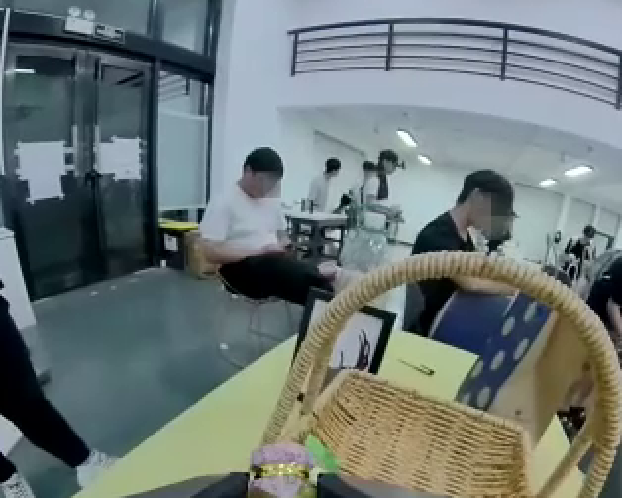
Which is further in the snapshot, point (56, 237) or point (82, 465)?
point (56, 237)

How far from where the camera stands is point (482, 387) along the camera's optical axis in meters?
0.36

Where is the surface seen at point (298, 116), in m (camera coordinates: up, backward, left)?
(2.171, -4.941, 0.187)

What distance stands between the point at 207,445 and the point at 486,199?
1.28 meters

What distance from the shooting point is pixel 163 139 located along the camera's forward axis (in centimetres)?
346.7

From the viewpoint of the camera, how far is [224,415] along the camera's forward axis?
0.42 meters

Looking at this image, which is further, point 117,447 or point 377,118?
point 377,118

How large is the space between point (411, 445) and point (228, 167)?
4.19 metres

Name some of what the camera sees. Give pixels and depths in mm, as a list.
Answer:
- wicker basket [454, 431]: 187 mm

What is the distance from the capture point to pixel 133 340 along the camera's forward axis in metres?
1.92

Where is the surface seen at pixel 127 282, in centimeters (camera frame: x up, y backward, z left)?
(-29.0, -297.2, 200.8)

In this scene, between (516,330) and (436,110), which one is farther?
(436,110)

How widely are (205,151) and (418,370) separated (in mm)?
4160

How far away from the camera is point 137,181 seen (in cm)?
321.1

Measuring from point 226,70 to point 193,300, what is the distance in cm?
296.3

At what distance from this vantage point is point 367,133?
5315 mm

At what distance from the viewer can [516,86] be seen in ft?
10.29

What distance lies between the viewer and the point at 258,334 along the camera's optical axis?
2263mm
